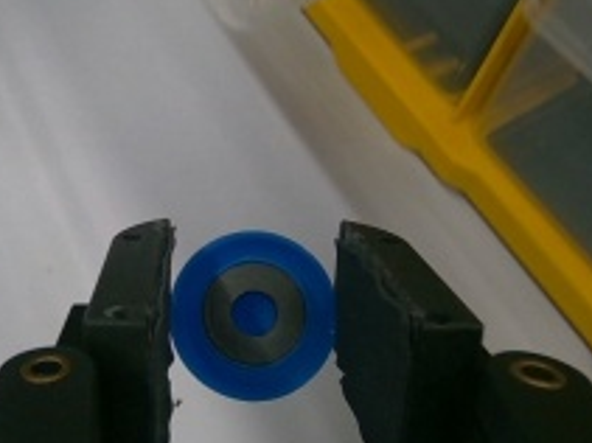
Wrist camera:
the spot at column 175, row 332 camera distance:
8.7 centimeters
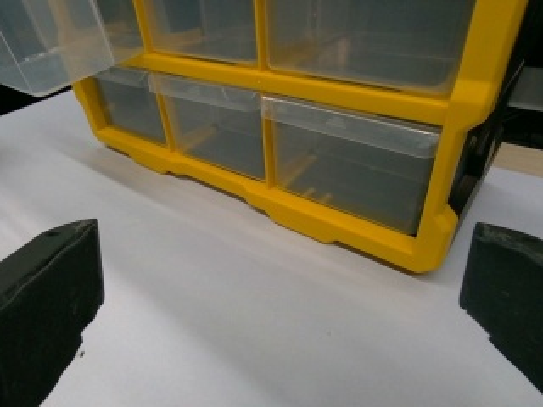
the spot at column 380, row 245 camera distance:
25.3 centimeters
